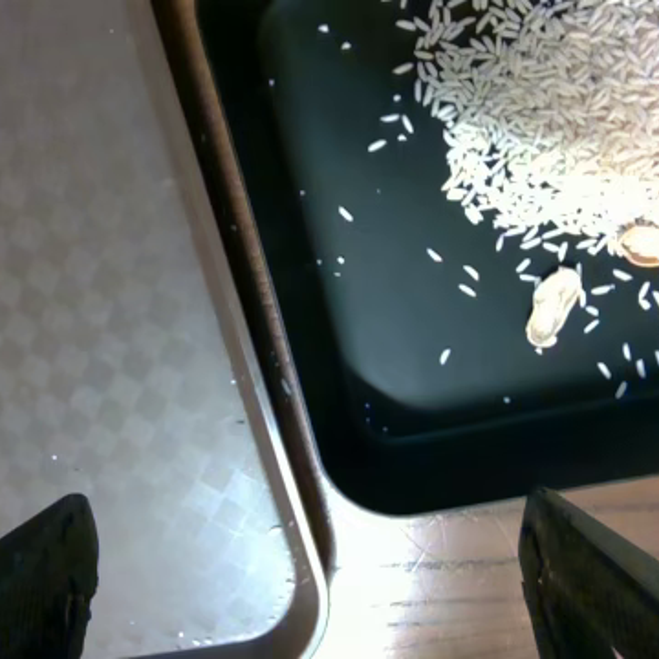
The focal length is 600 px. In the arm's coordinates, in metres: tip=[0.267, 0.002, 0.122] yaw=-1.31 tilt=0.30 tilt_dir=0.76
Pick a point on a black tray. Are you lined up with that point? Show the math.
Black tray: at (504, 421)
Going straight down, the gripper lands at: (349, 363)
Gap right in the image ≈ 0.057 m
Gap up in the image ≈ -0.019 m
Image right, in the arm's axes = (cos(yaw), sin(yaw)) = (cos(-1.31), sin(-1.31)) = (0.258, -0.966)
Image up, in the arm's axes = (-sin(yaw), cos(yaw)) = (0.966, 0.258)
Move = gap right · image right + gap up · image up = 0.057 · (0.258, -0.966) + (-0.019) · (0.966, 0.258) = (-0.004, -0.060) m
Goal = tip + move = (0.267, 0.002) + (-0.004, -0.060) = (0.263, -0.058) m
Distance to move = √((-0.004)² + (-0.060)²) = 0.060 m
Lined up (within 0.02 m)? 0.060 ≥ 0.02, so no
